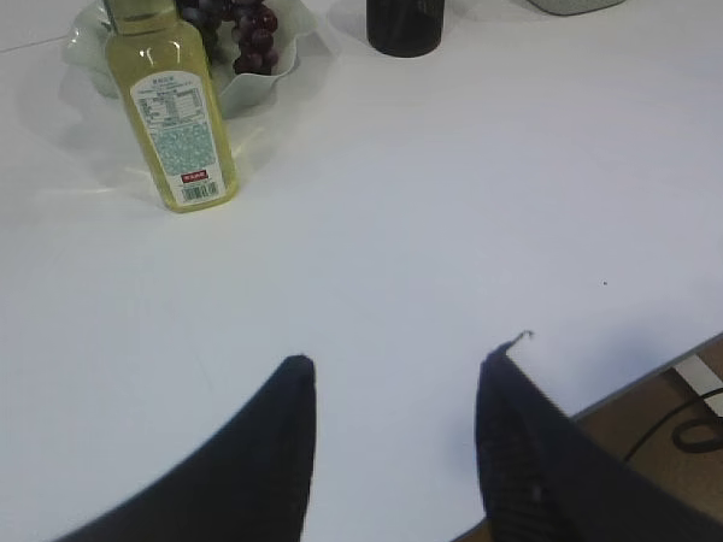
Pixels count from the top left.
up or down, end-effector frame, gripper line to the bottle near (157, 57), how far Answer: up: 45 millimeters
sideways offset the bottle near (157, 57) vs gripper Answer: left: 146 millimeters
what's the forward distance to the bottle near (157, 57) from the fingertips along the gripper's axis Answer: ~284 millimeters
